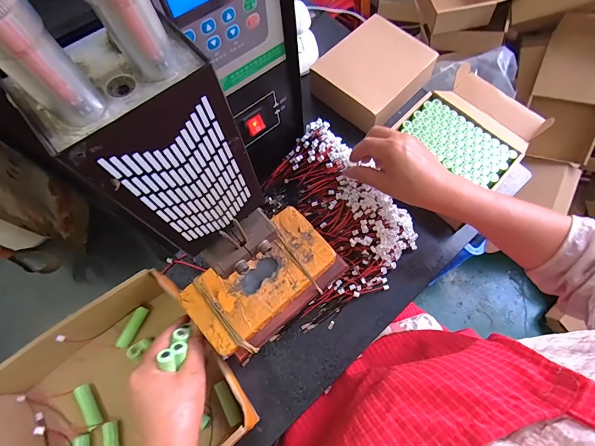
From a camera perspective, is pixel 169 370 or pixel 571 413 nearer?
pixel 571 413

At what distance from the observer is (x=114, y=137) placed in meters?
0.135

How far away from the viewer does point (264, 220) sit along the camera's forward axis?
0.887ft

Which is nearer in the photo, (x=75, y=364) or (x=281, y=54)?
(x=281, y=54)

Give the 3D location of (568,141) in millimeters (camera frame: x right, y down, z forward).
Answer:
(662, -199, 752)

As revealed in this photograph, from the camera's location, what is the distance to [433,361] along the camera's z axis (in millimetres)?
280

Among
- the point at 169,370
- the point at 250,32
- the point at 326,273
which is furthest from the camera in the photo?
the point at 326,273

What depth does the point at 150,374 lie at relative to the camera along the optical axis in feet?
1.030

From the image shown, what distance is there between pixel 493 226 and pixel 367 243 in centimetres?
13.9

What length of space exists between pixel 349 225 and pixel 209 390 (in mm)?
249

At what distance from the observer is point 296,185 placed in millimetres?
447

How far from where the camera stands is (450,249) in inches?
17.46

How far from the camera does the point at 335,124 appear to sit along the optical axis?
565mm

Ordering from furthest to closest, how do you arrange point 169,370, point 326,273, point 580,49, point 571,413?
point 580,49 > point 326,273 > point 169,370 > point 571,413

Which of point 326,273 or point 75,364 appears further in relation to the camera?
point 75,364

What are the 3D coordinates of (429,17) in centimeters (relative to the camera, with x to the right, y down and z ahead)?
(30.9, -47.7, 75.0)

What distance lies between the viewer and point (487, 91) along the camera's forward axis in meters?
0.570

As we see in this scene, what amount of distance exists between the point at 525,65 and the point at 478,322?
2.651ft

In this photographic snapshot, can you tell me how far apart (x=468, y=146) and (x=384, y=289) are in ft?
0.759

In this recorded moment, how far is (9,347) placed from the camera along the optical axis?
456mm

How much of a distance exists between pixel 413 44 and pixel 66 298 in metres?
0.615

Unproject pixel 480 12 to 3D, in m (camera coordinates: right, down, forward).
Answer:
(0.422, -0.484, 0.730)

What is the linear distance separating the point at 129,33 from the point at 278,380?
0.378m
